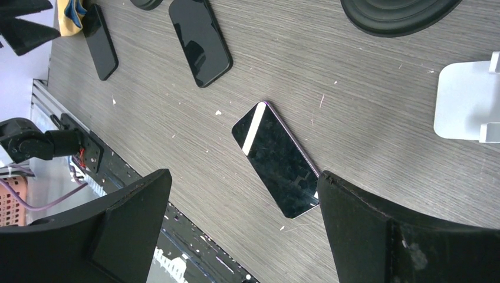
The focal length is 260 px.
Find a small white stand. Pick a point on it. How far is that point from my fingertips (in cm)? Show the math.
Where the fingertips would meet: pixel (241, 175), depth ≈ 14.9 cm
Small white stand: pixel (466, 106), depth ≈ 21.7 cm
Ahead = object depth − fingertip depth = 21.7 − 14.9 = 6.8 cm
Right of the fingertips ≈ 19.2 cm
Down from the fingertips ≈ -5.1 cm
Total distance = √(ahead² + right² + down²) = √(6.8² + 19.2² + (-5.1)²) = 21.0 cm
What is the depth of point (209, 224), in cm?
41.1
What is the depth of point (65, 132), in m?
0.58
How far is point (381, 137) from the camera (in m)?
0.26
